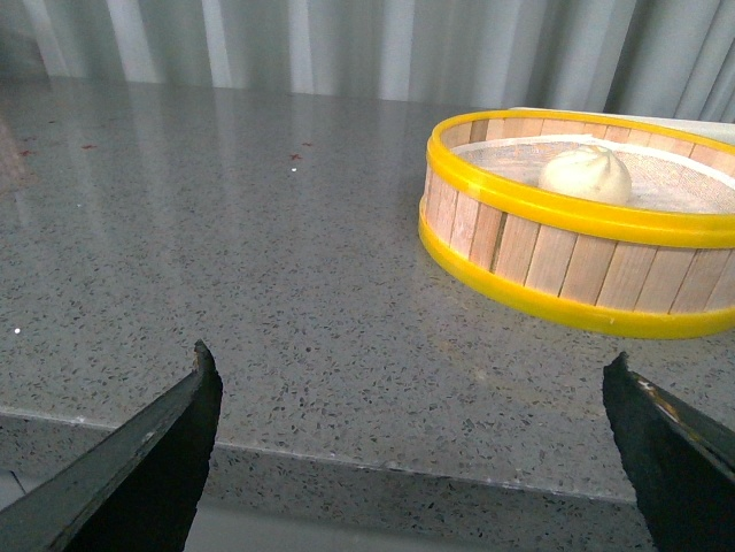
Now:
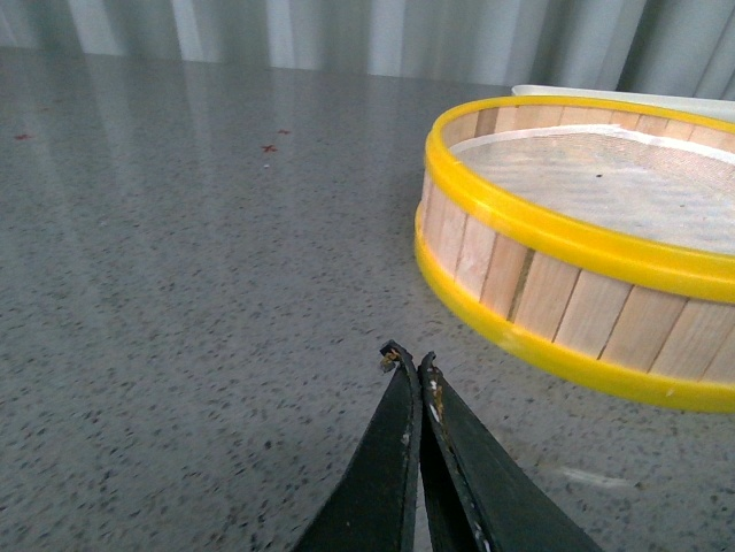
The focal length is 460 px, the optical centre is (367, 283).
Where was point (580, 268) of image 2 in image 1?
[539, 223]
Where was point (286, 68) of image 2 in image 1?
[306, 93]
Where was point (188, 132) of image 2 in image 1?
[225, 144]
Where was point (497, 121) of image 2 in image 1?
[488, 130]
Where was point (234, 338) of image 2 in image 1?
[278, 285]
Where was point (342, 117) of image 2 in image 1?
[357, 134]
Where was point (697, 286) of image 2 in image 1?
[621, 232]
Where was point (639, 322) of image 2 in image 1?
[584, 264]
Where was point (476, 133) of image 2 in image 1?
[470, 140]
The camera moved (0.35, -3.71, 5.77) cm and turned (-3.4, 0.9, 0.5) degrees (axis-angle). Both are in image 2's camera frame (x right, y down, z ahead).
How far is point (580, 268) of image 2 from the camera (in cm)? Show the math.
In image 1: (539, 223)
Lens distortion: small
With the camera's turn undone = (539, 223) rotated by (3.4, -0.9, -0.5) degrees = (532, 194)
Shift in y = 194 - 268 = -74 px
Pixels from centre = 194 - 283 = -89 px
Depth = (focal length × move down - pixels from centre × move ahead) / shift = (460 × (-3.71) - (-89) × 5.77) / (-74) = (-1706.6 - (-513.53)) / (-74) = -1193.07 / (-74) = 16.1 cm
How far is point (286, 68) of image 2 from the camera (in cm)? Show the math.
In image 1: (306, 93)
Lens distortion: small
With the camera's turn undone = (306, 93) rotated by (3.4, -0.9, -0.5) degrees = (295, 60)
Shift in x = 295 - 286 = 9 px, too small to triangulate
Depth by eye ≈ 69.8 cm
